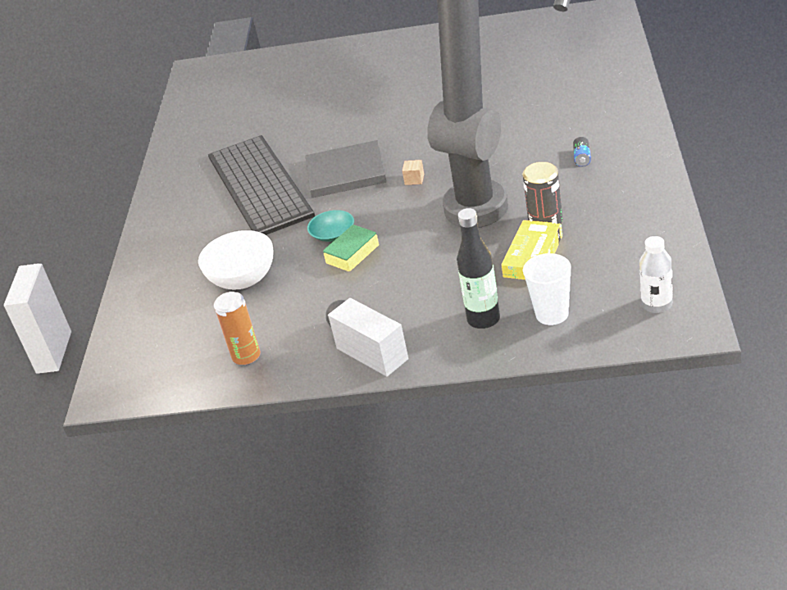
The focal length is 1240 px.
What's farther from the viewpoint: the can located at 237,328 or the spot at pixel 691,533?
The spot at pixel 691,533

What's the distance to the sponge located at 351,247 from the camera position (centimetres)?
Around 239 centimetres

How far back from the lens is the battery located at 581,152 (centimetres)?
Around 251 centimetres

